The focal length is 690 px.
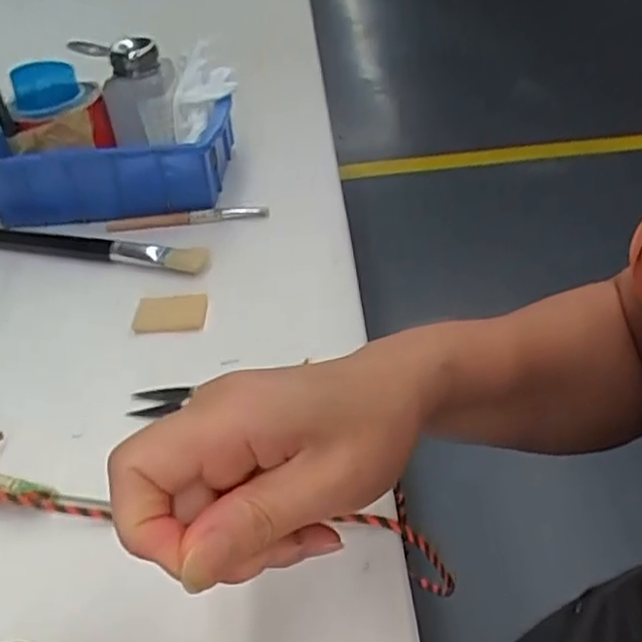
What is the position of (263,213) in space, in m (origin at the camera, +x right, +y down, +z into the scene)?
(-0.046, -0.085, 0.542)

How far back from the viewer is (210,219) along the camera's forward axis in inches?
21.36

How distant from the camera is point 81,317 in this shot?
535 millimetres

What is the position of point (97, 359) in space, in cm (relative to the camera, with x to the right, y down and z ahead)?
(-17.5, 3.0, 53.9)

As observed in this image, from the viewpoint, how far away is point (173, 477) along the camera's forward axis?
8.31 inches

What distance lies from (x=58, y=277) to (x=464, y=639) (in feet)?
1.340

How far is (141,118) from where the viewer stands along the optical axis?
57.0 centimetres

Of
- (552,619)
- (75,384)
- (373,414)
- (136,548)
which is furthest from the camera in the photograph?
(75,384)

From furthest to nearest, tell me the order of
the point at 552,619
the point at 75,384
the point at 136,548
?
the point at 75,384, the point at 552,619, the point at 136,548

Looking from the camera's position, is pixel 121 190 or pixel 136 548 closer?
pixel 136 548

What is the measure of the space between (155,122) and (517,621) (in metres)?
0.479

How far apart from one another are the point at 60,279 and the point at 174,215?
101 millimetres

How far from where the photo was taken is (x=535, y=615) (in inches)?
19.49

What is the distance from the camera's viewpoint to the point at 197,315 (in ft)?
1.489

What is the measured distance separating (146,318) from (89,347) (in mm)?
114

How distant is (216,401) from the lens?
21.8 cm

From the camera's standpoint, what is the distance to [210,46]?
1.971 feet

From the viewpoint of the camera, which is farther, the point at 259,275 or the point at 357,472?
the point at 259,275

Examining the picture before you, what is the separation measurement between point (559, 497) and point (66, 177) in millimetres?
440

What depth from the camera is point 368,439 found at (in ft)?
0.751

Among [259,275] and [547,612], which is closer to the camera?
[547,612]

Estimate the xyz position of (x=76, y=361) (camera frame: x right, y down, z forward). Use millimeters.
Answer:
(-194, 32, 546)

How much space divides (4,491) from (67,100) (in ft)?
1.202
